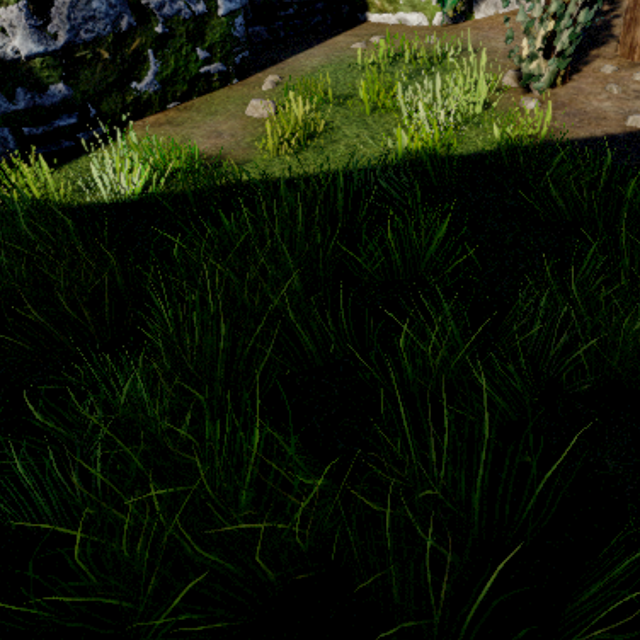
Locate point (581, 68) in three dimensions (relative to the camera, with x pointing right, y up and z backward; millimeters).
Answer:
(3258, 3148, -6054)

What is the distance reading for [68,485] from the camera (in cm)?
253

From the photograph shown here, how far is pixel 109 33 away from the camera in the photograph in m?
5.28

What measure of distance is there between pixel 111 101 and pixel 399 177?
3226 mm

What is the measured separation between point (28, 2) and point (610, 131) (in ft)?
17.6

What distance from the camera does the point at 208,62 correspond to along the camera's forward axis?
20.6ft

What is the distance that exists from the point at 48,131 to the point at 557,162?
15.3 ft

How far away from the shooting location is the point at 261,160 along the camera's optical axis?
4837 millimetres

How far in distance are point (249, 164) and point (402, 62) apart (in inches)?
138

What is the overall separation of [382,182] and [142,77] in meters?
3.35

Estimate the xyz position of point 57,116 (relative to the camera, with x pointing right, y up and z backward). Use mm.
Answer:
(-2467, 1987, -5256)

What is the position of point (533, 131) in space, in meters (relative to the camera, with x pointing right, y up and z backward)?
(1.90, 1.69, -4.45)

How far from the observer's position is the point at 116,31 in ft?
17.5

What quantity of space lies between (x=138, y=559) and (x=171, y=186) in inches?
118

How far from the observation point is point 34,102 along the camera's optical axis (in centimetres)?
511

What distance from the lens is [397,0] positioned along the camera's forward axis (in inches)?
335

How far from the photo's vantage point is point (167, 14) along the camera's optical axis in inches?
222

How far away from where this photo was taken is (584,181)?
3.68m
